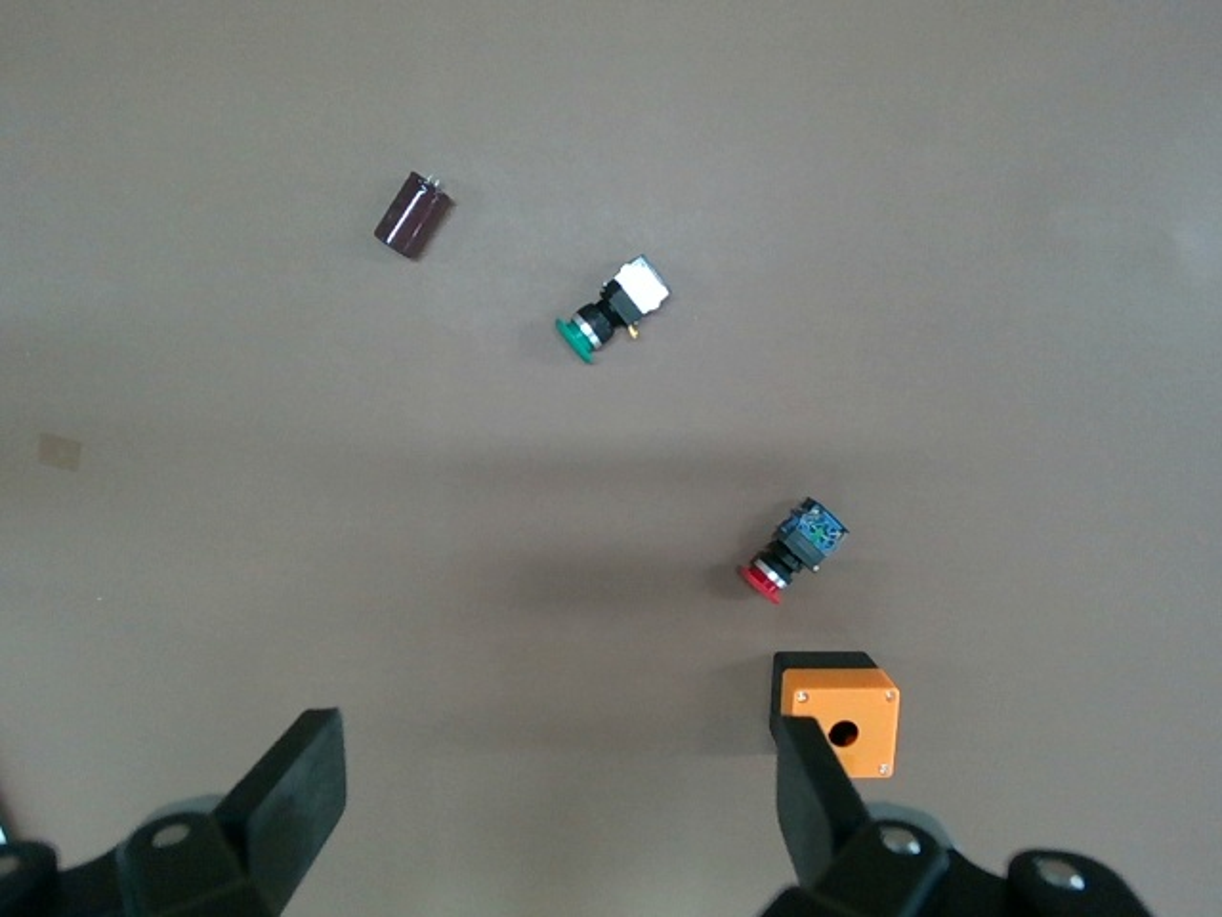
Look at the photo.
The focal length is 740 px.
<question>Is it untrue that the dark cylinder near 413,213 is not right of the red-capped button near 793,553?
A: yes
B: no</question>
<answer>B</answer>
<question>For a person standing opposite the camera and facing it, which side of the dark cylinder near 413,213 is the green-capped button near 613,314 on from their point of view, right or left?
A: left
B: right</question>
<answer>A</answer>
<question>In image coordinates where y increases downward, which object has the smaller y value: the red-capped button near 793,553 or the green-capped button near 613,314?
A: the red-capped button
B: the green-capped button</question>
<answer>B</answer>
